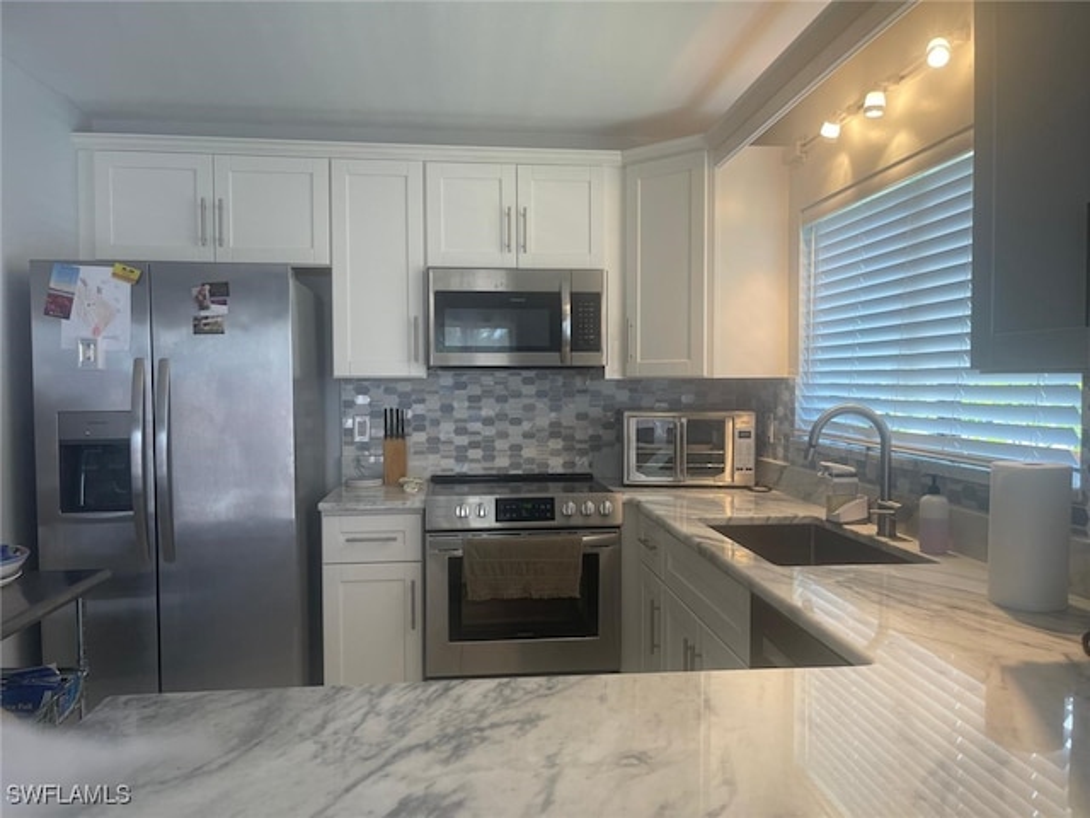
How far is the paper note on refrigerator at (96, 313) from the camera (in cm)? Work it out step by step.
Edge pixels: (104, 266), (104, 350)
Actual span ≈ 28.9 cm
Apparent span = 350 − 266 = 84 px
Focal length ≈ 660 px
Depth = focal length × actual span ÷ apparent span = 660 × 28.9 ÷ 84 = 227.1 cm
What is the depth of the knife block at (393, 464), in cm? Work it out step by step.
Edge pixels: (395, 437), (395, 486)
Actual span ≈ 22.0 cm
Apparent span = 486 − 437 = 49 px
Depth = focal length × actual span ÷ apparent span = 660 × 22.0 ÷ 49 = 296.3 cm
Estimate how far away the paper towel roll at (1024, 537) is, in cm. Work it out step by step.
Edge pixels: (1033, 463), (1028, 613)
Actual span ≈ 27.9 cm
Apparent span = √((1033 − 1028)² + (613 − 463)²) = 150 px
Depth = focal length × actual span ÷ apparent span = 660 × 27.9 ÷ 150 = 122.8 cm
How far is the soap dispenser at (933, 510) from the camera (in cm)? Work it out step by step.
Edge pixels: (933, 475), (933, 555)
Actual span ≈ 20.5 cm
Apparent span = 555 − 475 = 80 px
Depth = focal length × actual span ÷ apparent span = 660 × 20.5 ÷ 80 = 169.1 cm
